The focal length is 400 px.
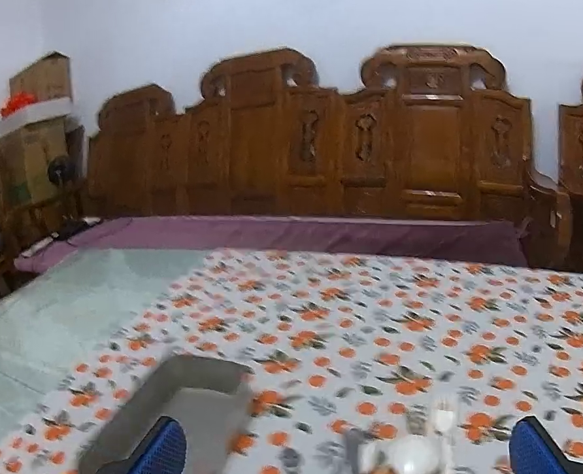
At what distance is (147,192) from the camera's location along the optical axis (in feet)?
6.132

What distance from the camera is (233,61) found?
5.248 ft

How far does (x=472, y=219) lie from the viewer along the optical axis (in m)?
1.299

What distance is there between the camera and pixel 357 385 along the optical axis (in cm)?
45.8

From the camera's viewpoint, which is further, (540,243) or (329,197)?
(329,197)

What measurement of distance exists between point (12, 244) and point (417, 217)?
180.6 cm

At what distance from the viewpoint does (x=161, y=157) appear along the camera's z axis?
1.821 m

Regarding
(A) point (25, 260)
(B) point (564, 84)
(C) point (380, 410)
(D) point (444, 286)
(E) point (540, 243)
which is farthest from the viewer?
(A) point (25, 260)

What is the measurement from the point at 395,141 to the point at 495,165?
36.4 centimetres

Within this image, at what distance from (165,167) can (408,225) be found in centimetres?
114.2

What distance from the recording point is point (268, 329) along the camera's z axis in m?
0.604

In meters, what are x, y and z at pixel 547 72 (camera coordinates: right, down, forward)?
(0.872, -0.643, 1.151)

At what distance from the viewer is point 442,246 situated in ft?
3.693

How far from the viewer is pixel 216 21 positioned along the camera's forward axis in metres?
1.601

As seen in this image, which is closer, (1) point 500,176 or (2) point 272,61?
(1) point 500,176

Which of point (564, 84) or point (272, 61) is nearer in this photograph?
point (564, 84)

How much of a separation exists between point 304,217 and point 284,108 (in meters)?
0.449

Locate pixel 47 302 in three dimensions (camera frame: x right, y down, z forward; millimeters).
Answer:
(-585, 124, 823)

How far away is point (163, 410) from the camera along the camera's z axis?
1.473 feet

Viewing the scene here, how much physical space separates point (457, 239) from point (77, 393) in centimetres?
107.4

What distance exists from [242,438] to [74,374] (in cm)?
32.4

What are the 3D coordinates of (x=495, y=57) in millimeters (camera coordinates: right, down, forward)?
(693, -682, 1218)

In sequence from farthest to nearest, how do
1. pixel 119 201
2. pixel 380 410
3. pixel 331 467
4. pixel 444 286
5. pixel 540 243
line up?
pixel 119 201, pixel 540 243, pixel 444 286, pixel 380 410, pixel 331 467
